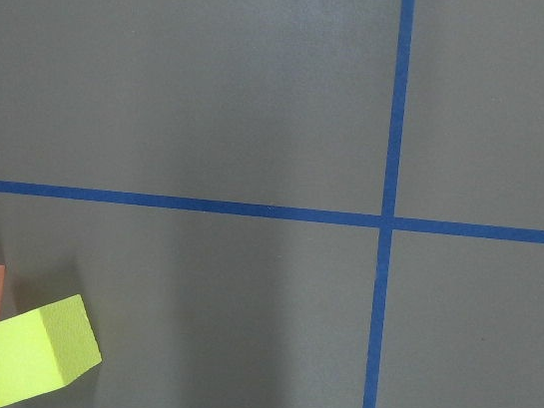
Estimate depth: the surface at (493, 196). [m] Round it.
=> I'd estimate 0.36 m.
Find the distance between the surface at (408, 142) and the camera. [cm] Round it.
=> 37 cm, roughly.
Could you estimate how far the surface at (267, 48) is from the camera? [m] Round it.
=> Maybe 0.38 m.
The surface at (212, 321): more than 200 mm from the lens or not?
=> yes
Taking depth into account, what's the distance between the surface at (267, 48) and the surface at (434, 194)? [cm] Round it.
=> Estimated: 18 cm.
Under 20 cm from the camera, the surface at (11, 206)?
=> no
